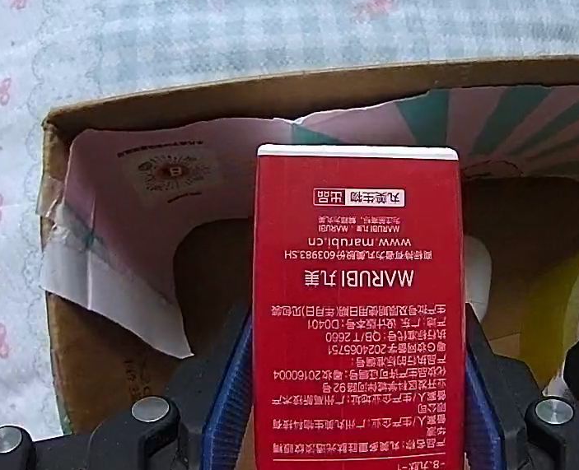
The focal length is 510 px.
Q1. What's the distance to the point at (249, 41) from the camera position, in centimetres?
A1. 23.1

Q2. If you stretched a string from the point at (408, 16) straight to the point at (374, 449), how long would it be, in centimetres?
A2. 21.7

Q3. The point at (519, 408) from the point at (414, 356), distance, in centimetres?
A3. 2.3

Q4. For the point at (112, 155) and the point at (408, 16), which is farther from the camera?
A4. point at (408, 16)

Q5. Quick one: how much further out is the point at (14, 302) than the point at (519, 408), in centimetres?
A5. 12.7

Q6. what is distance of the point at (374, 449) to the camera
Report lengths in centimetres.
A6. 8.9

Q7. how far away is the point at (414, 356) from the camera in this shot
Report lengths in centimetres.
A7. 9.3

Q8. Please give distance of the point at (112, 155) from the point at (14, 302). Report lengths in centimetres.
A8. 11.5

